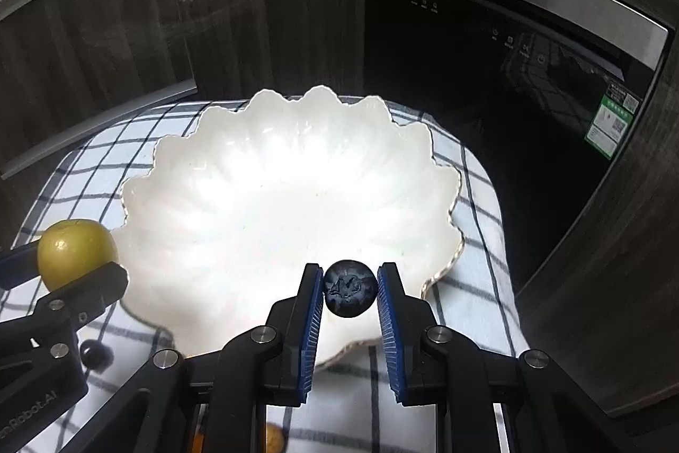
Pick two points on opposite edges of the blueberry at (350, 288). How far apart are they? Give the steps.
Actual span: about 2.1 cm
Edge pixels: (350, 259), (350, 318)
Apparent span = 318 - 259 = 59 px
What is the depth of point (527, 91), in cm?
39.2
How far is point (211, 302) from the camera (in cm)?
23.6
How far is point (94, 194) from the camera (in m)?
0.33
